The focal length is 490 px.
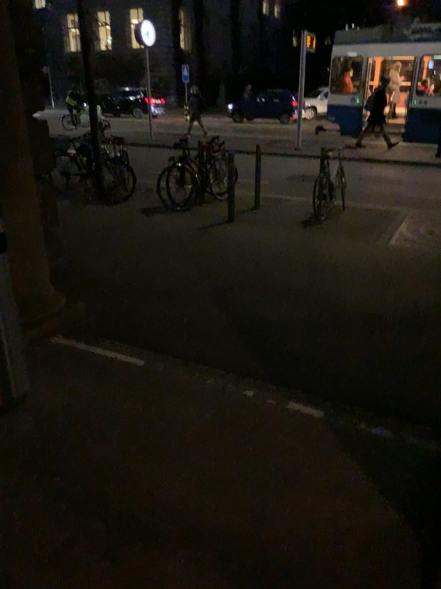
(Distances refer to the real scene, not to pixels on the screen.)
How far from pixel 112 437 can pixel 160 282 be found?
2374 mm

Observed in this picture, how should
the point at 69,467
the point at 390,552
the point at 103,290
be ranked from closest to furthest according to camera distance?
1. the point at 390,552
2. the point at 69,467
3. the point at 103,290

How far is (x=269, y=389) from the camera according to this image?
2.68 metres

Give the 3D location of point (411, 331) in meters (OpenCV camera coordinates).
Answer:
(1.43, 0.32, 3.64)

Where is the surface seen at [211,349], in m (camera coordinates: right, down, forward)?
(-0.06, 0.42, 3.33)

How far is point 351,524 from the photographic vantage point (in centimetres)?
177

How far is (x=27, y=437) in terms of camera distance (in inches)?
87.2

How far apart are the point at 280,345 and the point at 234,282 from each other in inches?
48.7

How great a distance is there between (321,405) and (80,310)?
181 cm

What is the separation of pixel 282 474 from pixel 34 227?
206 centimetres

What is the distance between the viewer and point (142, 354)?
2.99 meters

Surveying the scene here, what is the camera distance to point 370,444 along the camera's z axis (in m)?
2.20

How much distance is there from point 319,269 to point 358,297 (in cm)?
73

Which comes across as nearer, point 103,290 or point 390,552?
point 390,552

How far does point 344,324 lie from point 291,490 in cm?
199

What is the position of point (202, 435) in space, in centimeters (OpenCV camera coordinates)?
(-8, 68, 225)

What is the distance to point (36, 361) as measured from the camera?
2840mm

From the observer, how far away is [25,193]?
2951 millimetres

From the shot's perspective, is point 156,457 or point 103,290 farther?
point 103,290

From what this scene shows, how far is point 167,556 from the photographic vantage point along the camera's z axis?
1.65m

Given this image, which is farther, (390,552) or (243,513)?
(243,513)

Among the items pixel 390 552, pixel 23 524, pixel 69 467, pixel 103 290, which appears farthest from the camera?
pixel 103 290

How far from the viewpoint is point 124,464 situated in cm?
206
